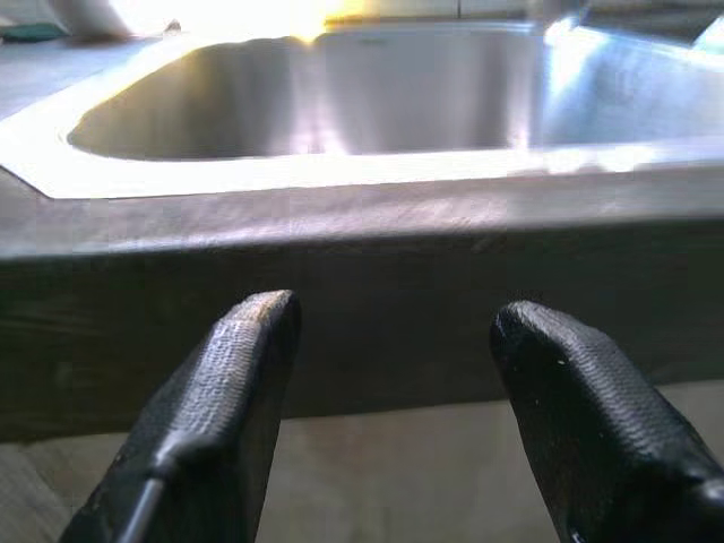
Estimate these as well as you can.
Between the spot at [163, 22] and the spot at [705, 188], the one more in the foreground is the spot at [705, 188].
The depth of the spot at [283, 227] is twelve centimetres.
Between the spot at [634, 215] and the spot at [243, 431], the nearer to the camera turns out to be the spot at [243, 431].
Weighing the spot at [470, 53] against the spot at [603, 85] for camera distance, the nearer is the spot at [603, 85].
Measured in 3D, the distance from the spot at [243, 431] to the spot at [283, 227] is seven centimetres.
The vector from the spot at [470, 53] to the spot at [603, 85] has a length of seventeen centimetres.
